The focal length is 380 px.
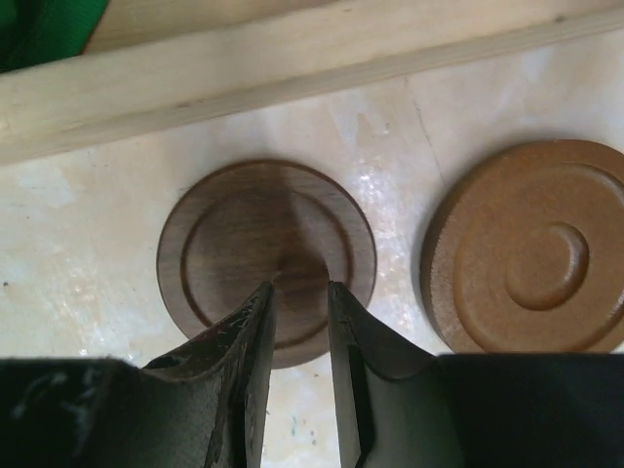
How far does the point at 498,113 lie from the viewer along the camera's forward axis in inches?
6.36

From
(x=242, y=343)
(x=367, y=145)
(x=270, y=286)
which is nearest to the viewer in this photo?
(x=242, y=343)

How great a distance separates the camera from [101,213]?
15.5cm

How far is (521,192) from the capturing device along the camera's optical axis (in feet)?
0.530

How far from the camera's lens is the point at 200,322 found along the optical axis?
165 millimetres

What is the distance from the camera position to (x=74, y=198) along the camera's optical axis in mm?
152

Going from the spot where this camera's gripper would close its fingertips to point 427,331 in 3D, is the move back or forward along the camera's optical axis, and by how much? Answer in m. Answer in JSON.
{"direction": "forward", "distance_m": 0.031}

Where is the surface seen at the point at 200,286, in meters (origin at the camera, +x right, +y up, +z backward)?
(-0.047, -0.021, -0.161)

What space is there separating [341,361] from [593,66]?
0.546 feet

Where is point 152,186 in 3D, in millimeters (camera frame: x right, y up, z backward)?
(-65, 21, -154)

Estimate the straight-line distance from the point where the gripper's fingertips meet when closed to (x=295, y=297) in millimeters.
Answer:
17

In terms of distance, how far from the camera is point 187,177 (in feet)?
0.508

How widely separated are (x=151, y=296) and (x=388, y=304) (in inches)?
4.14

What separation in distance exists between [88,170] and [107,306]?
58 millimetres

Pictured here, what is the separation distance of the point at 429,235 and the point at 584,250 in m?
0.073

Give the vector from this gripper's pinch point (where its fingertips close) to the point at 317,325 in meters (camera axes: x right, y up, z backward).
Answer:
(0.006, -0.019, -0.020)

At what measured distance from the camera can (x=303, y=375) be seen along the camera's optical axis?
0.588 feet

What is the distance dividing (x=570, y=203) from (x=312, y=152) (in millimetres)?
115

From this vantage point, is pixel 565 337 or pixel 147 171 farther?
pixel 565 337

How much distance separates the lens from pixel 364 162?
16.1cm

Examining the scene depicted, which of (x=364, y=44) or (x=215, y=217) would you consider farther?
(x=215, y=217)

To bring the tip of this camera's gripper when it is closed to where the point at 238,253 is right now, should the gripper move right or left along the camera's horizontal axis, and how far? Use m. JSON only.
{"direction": "left", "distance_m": 0.027}

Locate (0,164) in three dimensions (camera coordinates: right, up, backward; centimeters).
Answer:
(-11.8, 2.8, -14.2)

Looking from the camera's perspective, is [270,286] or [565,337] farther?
[565,337]

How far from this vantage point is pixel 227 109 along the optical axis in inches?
5.79

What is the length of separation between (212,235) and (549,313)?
156mm

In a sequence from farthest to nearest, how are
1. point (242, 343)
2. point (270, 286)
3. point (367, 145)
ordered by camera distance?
point (367, 145) → point (270, 286) → point (242, 343)
